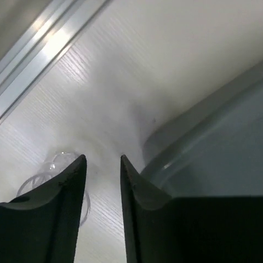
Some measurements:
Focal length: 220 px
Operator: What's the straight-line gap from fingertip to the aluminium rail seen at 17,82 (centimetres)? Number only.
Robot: 20.9
